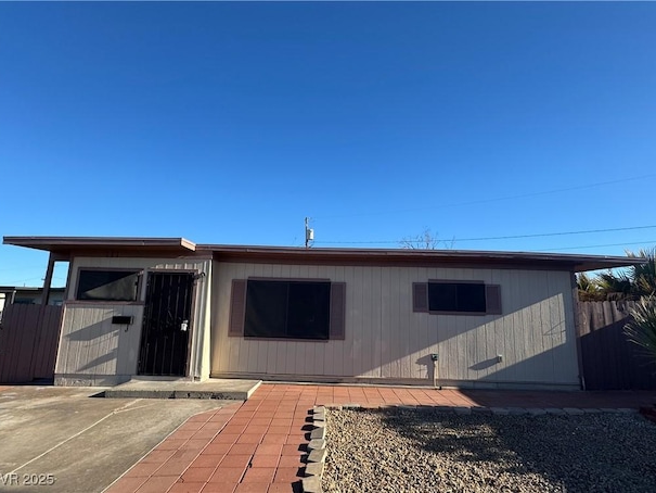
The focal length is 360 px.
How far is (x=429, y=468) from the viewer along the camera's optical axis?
3.15m

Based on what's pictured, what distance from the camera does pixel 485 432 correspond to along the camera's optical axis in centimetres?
420

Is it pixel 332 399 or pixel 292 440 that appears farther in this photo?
pixel 332 399

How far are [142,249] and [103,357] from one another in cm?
207

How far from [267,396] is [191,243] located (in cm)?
302

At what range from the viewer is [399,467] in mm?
3172

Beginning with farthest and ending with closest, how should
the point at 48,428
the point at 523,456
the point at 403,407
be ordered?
the point at 403,407 > the point at 48,428 > the point at 523,456

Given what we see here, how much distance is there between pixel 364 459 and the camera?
331 centimetres

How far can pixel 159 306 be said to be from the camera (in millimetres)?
6816

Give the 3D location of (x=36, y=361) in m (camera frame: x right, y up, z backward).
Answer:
(-5.75, -2.26, -7.29)

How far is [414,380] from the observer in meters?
6.79

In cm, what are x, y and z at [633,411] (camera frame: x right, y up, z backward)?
(435, -234, -509)

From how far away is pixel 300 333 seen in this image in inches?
277

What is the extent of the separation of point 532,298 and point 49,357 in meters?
9.65

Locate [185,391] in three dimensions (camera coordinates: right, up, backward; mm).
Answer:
(-2218, -2269, -5734)

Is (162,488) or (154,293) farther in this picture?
(154,293)

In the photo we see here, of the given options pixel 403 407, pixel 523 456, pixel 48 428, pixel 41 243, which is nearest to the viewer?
pixel 523 456

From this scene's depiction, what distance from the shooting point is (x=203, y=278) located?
22.5 feet

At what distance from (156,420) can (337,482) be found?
2803 mm

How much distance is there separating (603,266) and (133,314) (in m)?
9.23

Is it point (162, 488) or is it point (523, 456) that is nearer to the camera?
point (162, 488)

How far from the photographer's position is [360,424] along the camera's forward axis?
446cm

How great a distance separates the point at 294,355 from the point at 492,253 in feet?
13.8
